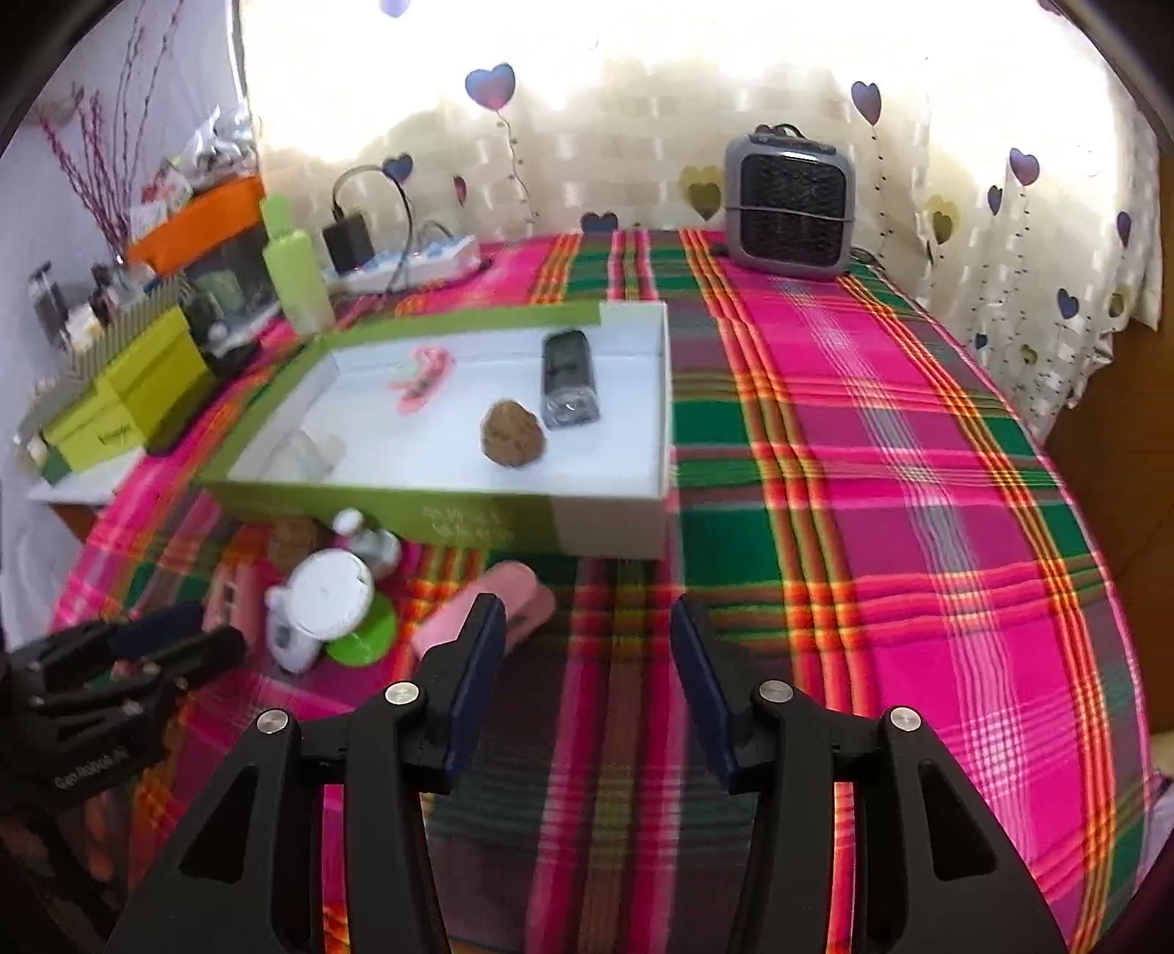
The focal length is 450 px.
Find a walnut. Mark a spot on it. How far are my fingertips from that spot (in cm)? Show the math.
Where the fingertips would meet: at (587, 616), depth ≈ 12.9 cm
Walnut: at (511, 435), depth ≈ 18.9 cm
Forward = object depth − fingertip depth = 18.9 − 12.9 = 6.0 cm
Right of the fingertips ≈ -3.2 cm
Down from the fingertips ≈ -6.1 cm
Total distance = √(forward² + right² + down²) = √(6.0² + (-3.2)² + (-6.1)²) = 9.1 cm
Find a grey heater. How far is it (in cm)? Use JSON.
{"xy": [789, 187], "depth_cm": 28.4}
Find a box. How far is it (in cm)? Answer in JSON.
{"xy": [417, 472], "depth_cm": 21.3}
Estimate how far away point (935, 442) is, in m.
0.190
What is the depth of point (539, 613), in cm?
15.2
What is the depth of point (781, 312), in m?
0.295
